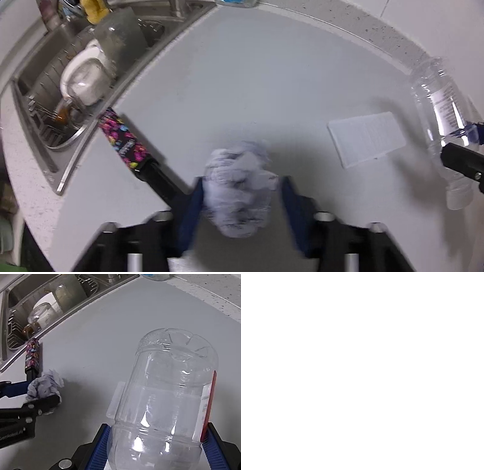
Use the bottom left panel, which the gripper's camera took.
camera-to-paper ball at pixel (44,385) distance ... 227 mm
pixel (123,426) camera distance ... 100 mm
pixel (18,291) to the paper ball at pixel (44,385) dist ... 889 mm
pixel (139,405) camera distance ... 99 mm
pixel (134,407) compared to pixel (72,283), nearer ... pixel (134,407)
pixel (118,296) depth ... 368 mm
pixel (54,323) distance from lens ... 371 mm
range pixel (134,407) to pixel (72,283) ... 416 mm
